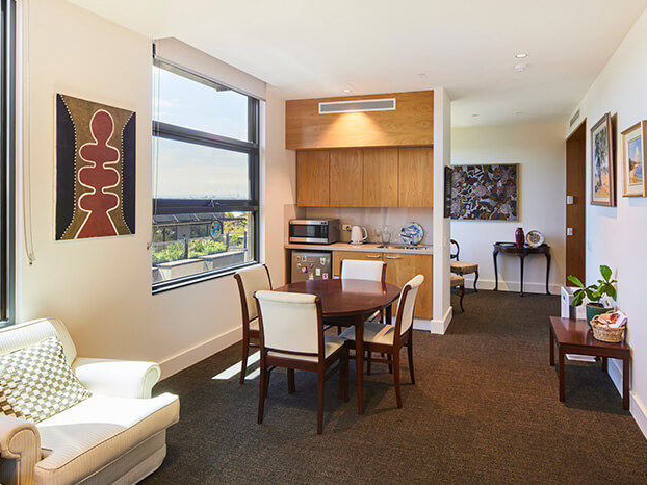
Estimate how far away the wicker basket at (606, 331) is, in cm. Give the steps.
Edge pixels: (590, 329), (625, 335)
True span ≈ 24.2 cm
Span in the image = √((625 − 590)² + (335 − 329)²) = 36 px
Focal length ≈ 450 px
Distance from the camera = focal length × true span / span in the image = 450 × 24.2 / 36 = 302.5 cm
